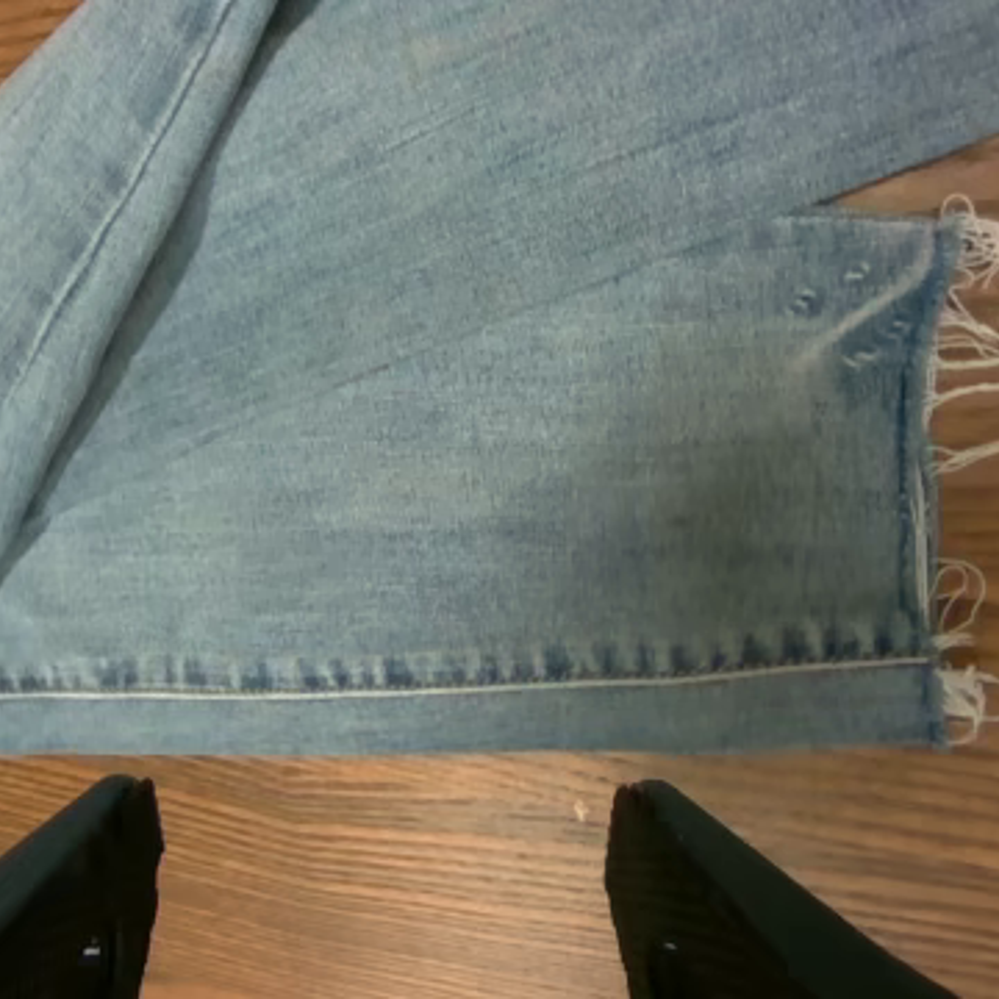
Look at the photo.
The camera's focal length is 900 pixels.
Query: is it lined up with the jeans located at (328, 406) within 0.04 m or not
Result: yes
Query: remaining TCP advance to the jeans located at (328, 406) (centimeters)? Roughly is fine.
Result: 16 cm
